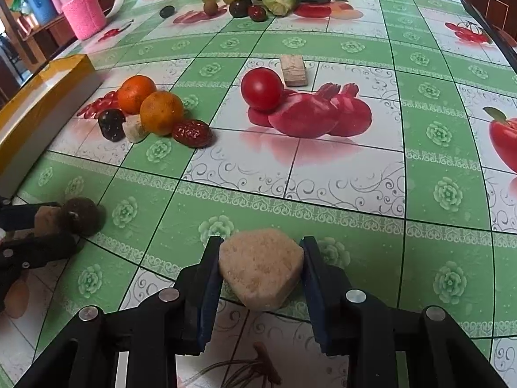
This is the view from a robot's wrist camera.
### If the image is read out row by row starting from the top, is the dark round fruit at pixel (239,7) reached after the wrinkled red date at pixel (190,132)?
no

### If someone denied that the dark round fruit at pixel (239,7) is nearer the camera than the wrinkled red date at pixel (190,132), would they be right or wrong?
right

